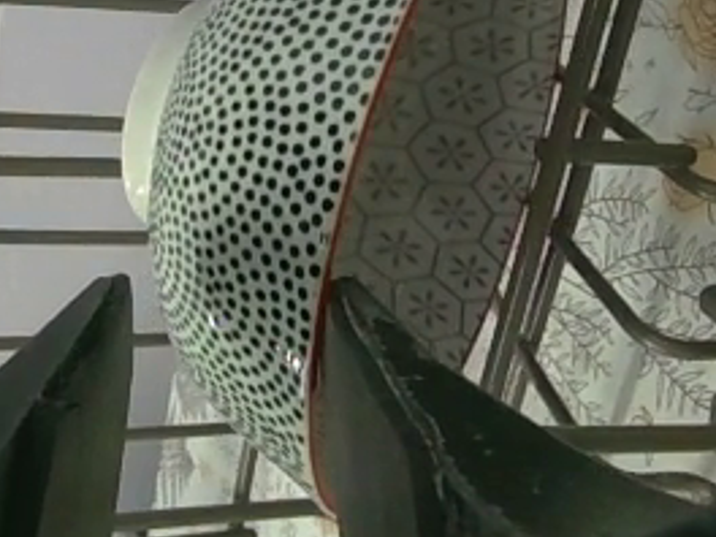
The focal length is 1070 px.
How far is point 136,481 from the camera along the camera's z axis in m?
0.722

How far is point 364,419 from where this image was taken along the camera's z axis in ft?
0.375

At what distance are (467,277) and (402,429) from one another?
4.79 inches

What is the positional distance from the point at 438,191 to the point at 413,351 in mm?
93

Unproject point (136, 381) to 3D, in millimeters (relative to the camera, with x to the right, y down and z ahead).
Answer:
(-144, 72, 686)

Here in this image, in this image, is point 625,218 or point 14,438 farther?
point 625,218

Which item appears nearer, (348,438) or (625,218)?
(348,438)

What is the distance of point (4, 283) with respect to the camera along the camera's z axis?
626mm

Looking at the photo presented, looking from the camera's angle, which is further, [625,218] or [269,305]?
[625,218]

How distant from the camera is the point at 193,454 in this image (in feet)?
1.996

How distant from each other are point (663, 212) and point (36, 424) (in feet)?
0.679

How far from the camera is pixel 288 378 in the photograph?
144mm

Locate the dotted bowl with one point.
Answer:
[372,147]

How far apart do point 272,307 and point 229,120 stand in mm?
26

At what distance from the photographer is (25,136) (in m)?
0.587

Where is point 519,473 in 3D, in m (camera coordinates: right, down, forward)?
(0.012, 0.015, 0.082)

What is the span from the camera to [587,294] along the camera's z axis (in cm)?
29.6

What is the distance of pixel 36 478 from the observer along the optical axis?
8.7 centimetres
